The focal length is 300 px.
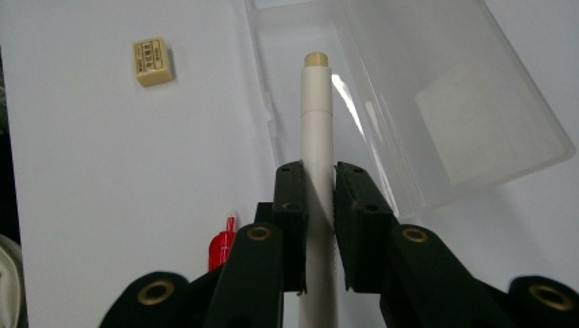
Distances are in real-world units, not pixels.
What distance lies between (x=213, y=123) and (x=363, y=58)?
123 millimetres

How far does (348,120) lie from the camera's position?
204 millimetres

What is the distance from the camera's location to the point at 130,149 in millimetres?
198

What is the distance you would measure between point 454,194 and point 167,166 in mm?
167

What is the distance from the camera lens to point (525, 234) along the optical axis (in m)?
0.174

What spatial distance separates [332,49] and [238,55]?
0.073 m

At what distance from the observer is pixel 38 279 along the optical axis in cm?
16.7

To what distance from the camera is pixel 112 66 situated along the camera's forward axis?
0.225m

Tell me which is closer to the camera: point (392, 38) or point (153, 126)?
point (153, 126)

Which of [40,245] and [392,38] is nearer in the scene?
[40,245]

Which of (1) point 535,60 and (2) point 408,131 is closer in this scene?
(2) point 408,131

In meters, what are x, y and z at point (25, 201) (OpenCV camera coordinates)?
(-0.165, 0.024, 0.185)

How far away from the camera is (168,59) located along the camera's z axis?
226 millimetres

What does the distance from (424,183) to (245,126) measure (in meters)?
0.122

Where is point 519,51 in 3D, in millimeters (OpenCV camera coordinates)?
(178, -87, 227)

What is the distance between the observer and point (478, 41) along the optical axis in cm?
13.1

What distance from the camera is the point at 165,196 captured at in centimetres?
18.5

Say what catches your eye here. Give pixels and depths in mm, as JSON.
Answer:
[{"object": "small beige eraser", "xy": [152, 62], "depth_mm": 209}, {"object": "white pen", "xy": [317, 137], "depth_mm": 91}]
